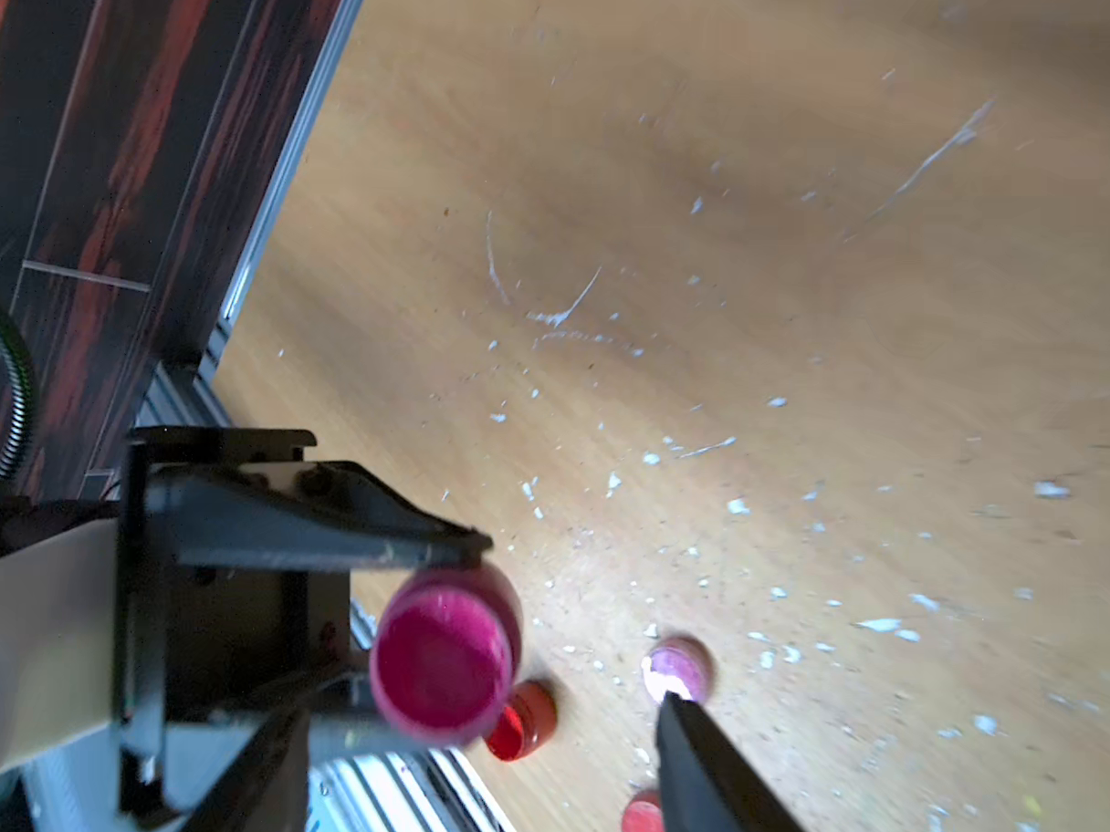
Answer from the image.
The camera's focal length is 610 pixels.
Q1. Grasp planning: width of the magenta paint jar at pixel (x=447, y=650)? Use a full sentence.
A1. Measured across, the magenta paint jar at pixel (x=447, y=650) comes to 0.032 m.

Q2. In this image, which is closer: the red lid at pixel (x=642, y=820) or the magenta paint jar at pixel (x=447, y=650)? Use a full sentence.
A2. Depth-wise, of the red lid at pixel (x=642, y=820) and the magenta paint jar at pixel (x=447, y=650), the nearer is the magenta paint jar.

